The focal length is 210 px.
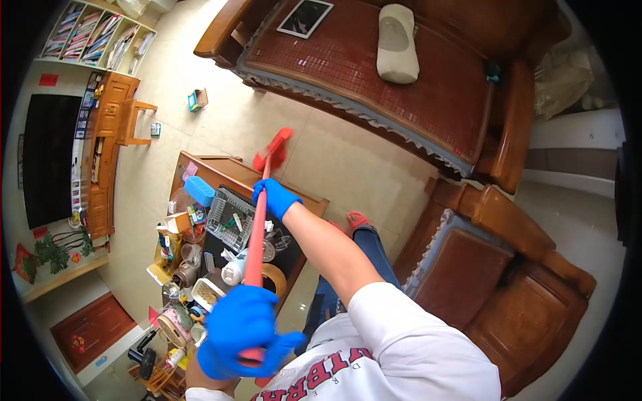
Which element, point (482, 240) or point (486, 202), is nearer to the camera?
point (486, 202)

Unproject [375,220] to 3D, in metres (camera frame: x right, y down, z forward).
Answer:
(0.350, 0.145, 1.185)

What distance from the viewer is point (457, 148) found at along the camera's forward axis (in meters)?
0.64

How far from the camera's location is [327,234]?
355mm

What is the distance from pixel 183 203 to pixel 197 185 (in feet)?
0.57

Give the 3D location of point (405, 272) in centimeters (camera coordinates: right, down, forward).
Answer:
(44.4, 38.6, 91.5)

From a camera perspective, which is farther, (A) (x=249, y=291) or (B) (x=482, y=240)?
(B) (x=482, y=240)

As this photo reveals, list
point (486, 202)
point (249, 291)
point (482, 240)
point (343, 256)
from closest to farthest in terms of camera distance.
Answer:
point (249, 291) < point (343, 256) < point (486, 202) < point (482, 240)

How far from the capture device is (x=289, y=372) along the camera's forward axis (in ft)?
0.79

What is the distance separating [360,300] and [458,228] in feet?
2.29

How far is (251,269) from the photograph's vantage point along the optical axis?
0.765 ft

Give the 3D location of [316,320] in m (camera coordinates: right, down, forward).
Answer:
(-0.002, 0.372, 0.535)

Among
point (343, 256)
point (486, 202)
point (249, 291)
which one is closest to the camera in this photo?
point (249, 291)

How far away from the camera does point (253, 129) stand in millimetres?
1213

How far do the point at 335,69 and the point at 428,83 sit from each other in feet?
1.22

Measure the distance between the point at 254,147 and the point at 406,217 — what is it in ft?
3.38

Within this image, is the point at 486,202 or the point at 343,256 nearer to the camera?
the point at 343,256

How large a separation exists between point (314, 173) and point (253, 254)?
3.150 ft

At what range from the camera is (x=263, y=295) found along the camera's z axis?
6.91 inches

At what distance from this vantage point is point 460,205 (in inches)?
26.48

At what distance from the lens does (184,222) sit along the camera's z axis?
2.357 feet

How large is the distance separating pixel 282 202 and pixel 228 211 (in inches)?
13.34

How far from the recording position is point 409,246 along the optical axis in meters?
0.99
